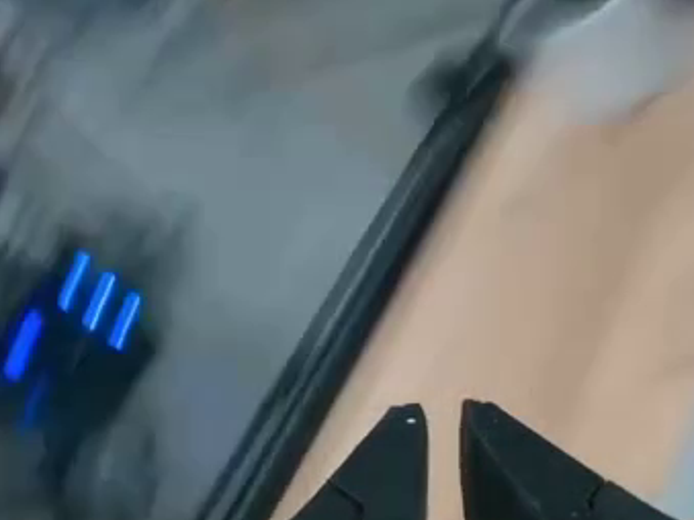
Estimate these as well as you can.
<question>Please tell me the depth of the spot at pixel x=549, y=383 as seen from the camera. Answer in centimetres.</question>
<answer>The depth is 32.9 centimetres.</answer>
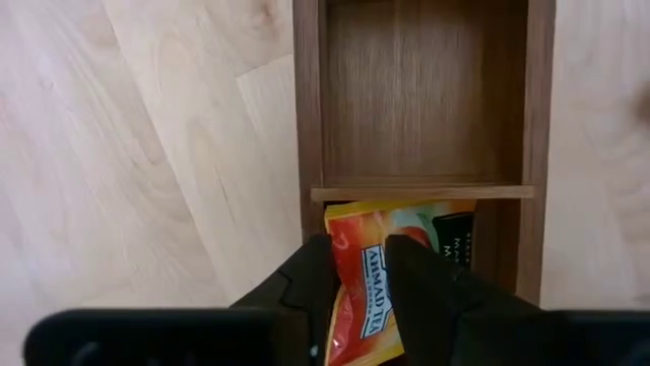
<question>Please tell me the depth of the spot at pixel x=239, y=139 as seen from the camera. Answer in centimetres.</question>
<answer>The depth is 16.2 centimetres.</answer>
